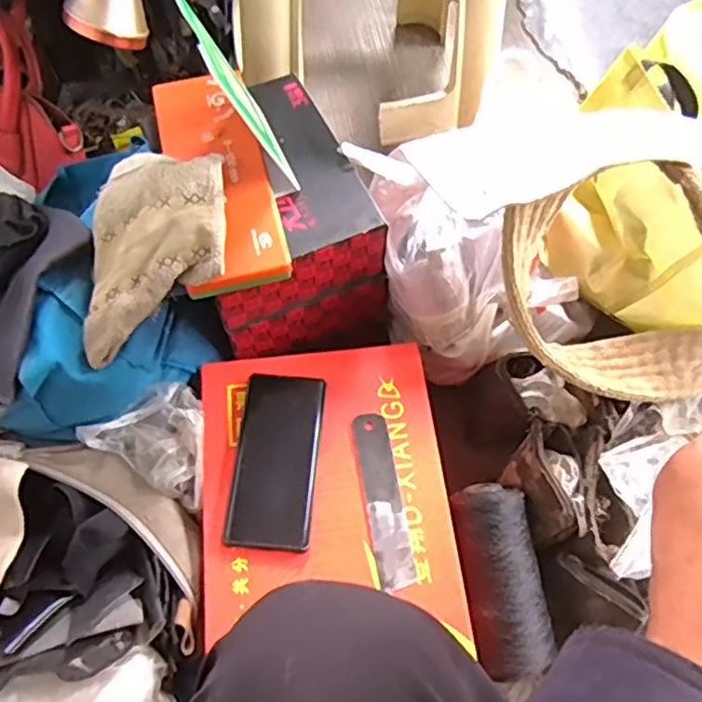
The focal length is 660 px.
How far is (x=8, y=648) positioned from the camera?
0.493 m

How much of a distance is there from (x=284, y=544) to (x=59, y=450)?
221 mm

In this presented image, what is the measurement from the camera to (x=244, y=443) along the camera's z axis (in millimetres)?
614

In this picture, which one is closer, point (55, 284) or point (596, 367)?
point (55, 284)

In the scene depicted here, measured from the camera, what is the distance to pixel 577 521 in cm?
58.6

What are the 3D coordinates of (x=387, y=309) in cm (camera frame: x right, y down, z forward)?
(4.0, -4.5, 72.1)

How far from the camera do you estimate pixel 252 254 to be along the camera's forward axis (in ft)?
1.803

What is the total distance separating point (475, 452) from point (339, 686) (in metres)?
0.514

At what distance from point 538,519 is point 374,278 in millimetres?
280

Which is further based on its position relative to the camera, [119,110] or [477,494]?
[119,110]

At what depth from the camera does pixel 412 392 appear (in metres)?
0.646

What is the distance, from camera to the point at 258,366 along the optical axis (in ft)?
2.125

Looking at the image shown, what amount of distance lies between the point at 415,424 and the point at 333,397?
82mm

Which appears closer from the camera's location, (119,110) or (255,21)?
(255,21)

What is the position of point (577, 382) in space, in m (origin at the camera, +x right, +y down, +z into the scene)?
(0.205, 0.028, 0.599)

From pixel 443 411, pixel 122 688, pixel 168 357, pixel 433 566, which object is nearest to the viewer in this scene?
pixel 122 688

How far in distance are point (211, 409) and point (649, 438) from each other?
0.417 m

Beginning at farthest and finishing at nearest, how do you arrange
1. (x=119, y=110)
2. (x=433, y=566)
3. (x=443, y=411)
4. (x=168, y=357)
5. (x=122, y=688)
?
1. (x=119, y=110)
2. (x=443, y=411)
3. (x=168, y=357)
4. (x=433, y=566)
5. (x=122, y=688)

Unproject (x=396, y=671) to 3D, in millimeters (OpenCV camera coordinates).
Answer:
(19, 135, 280)

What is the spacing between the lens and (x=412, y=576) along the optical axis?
565 millimetres

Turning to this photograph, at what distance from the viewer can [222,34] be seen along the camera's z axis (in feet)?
2.639

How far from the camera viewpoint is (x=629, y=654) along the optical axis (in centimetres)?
23.8

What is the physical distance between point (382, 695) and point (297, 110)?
0.541 metres
